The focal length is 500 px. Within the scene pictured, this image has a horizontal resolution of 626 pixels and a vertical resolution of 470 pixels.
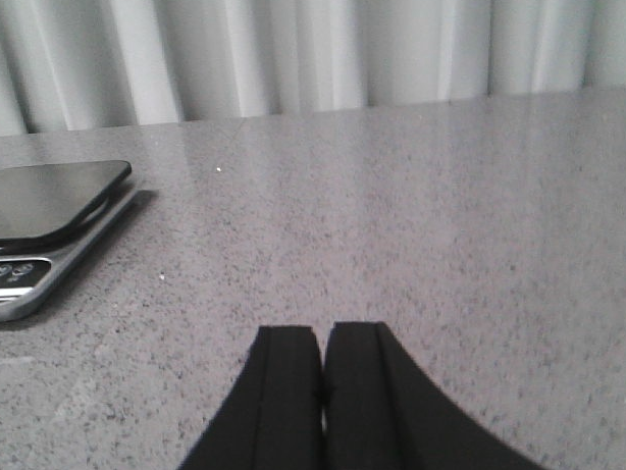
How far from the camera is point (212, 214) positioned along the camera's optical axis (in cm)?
42.0

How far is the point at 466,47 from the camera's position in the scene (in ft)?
2.126

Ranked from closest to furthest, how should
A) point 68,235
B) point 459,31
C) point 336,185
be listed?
1. point 68,235
2. point 336,185
3. point 459,31

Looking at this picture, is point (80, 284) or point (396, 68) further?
point (396, 68)

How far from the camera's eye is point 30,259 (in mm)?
330

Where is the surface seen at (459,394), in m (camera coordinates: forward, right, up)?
(0.226, 0.065, -0.071)

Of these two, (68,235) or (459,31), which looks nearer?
(68,235)

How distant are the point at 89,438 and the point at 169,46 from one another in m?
0.568

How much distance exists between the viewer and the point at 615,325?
0.840 ft

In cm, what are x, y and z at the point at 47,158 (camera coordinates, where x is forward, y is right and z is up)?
(61.1, -32.2, 9.3)

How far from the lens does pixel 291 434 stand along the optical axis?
0.245 ft

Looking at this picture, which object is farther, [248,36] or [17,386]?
[248,36]

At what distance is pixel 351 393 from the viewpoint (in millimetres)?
86

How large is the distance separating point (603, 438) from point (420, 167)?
30.5 centimetres

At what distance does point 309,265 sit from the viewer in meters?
0.334

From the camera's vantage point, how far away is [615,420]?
0.675ft

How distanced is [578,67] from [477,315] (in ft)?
1.724

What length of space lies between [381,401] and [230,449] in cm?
2.7

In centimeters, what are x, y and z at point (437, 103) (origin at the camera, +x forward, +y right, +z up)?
(66.8, 16.6, 17.5)

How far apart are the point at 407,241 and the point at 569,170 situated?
0.181 m

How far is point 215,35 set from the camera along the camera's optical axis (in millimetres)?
674

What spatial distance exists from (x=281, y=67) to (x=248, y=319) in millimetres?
483

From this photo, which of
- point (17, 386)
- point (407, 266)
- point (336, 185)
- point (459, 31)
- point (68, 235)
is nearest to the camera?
point (17, 386)
